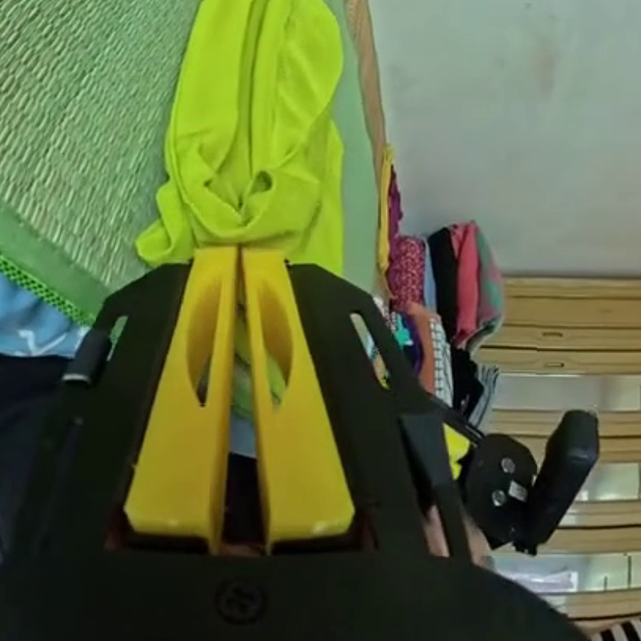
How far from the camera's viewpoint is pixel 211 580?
52mm

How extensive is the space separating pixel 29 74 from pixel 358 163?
85.6cm

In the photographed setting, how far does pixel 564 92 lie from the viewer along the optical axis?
1.185m

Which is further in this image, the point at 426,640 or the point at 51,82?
the point at 51,82

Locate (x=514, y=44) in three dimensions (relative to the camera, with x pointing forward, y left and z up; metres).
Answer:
(1.066, -0.595, 0.762)

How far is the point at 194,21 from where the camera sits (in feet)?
0.803

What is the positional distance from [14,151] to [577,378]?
2.358 meters

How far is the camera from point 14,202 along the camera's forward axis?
0.128m

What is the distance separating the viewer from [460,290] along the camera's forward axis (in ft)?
5.711

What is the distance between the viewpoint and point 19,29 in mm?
115

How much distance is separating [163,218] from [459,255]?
171.6 centimetres

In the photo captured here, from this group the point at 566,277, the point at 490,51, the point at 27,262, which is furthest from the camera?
the point at 566,277

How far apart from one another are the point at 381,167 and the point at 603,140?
0.839m

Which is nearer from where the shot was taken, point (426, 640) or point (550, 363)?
point (426, 640)

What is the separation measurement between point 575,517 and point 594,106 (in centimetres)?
169.5

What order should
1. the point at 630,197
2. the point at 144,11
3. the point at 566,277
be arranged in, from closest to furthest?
1. the point at 144,11
2. the point at 630,197
3. the point at 566,277

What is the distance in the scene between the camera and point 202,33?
24.3cm

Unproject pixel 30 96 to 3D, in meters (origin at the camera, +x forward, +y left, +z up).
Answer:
(0.128, 0.108, 0.083)

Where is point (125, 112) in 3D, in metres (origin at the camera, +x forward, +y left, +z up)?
(0.185, 0.094, 0.101)

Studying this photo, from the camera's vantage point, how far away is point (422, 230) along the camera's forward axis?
6.445 feet

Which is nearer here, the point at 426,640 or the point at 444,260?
the point at 426,640

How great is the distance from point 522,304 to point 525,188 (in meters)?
0.710

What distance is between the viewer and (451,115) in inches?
53.37
